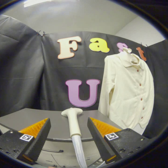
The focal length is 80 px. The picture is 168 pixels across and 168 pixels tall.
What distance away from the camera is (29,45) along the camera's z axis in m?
0.489

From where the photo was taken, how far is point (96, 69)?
71.1 cm

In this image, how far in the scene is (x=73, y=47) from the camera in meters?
0.713

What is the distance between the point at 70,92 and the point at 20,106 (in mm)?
452

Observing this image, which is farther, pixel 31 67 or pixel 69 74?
pixel 69 74

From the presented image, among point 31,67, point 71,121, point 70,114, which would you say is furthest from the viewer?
point 31,67

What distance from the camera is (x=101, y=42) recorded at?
0.771 m

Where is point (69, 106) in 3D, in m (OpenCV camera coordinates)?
(-0.139, 0.254, 0.702)

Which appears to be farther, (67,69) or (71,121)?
(67,69)

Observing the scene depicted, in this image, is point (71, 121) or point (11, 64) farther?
point (11, 64)

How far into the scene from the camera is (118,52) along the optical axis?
2.587 feet

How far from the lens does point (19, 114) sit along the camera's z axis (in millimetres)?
264

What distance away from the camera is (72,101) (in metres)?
0.704

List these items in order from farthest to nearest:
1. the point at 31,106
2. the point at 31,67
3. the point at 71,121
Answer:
1. the point at 31,67
2. the point at 31,106
3. the point at 71,121

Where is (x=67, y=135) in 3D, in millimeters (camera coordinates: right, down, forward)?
(-41, 178, 174)

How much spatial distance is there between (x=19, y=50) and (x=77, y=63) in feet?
1.798

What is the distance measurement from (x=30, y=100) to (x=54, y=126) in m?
0.368

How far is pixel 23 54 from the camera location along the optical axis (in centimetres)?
43.4

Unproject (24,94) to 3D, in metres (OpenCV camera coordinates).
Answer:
(-0.416, 0.082, 0.416)

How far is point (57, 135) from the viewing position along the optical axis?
170mm

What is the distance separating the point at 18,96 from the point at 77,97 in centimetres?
50.2

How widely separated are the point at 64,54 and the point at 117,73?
0.559 m

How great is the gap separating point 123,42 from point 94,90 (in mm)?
889
